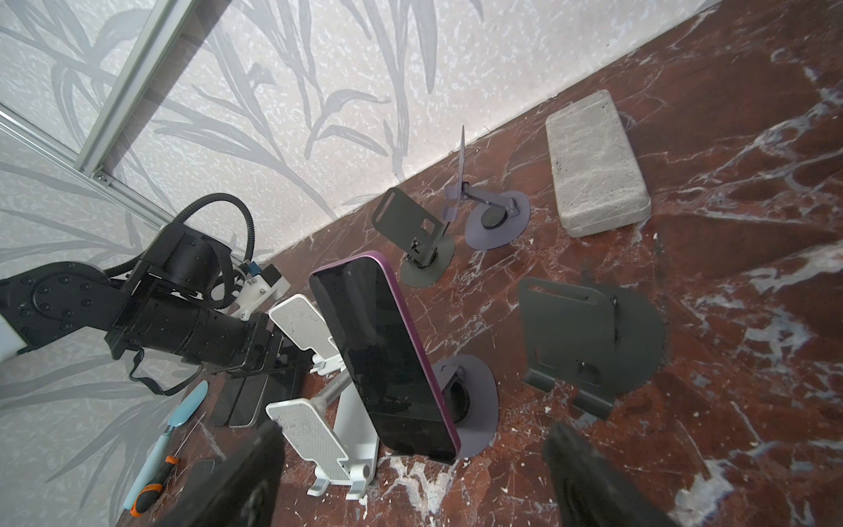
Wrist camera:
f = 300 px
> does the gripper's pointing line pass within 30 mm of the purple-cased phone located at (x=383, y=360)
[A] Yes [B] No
B
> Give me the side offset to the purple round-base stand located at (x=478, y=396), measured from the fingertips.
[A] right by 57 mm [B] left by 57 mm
A
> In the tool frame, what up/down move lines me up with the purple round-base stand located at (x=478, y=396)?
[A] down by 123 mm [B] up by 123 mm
A
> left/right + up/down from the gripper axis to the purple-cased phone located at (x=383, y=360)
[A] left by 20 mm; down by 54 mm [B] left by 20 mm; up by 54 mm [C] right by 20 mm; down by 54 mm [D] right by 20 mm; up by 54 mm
A
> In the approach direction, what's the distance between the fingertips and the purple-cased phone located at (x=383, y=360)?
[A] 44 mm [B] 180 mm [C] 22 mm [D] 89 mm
D
